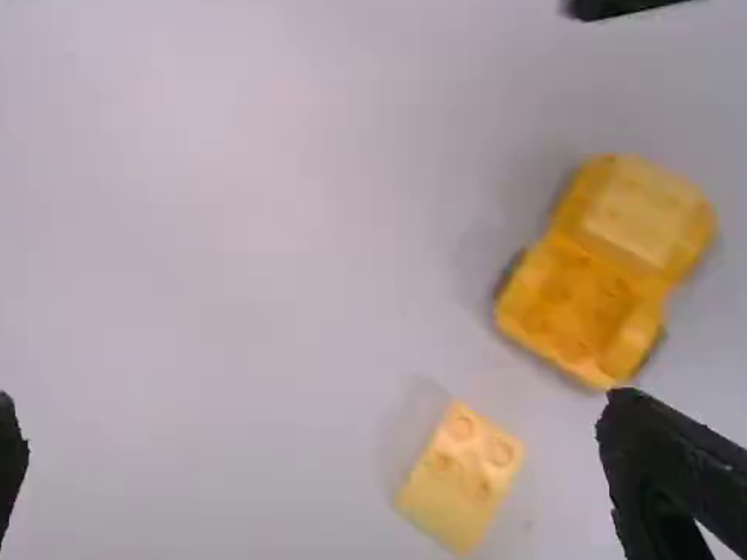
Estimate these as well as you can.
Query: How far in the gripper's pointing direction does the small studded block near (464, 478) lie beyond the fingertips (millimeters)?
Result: Close to 83 mm.
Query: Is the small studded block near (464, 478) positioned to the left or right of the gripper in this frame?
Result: That's right.
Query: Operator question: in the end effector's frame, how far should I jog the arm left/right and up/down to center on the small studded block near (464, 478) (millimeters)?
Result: Move 57 mm right and 114 mm down.
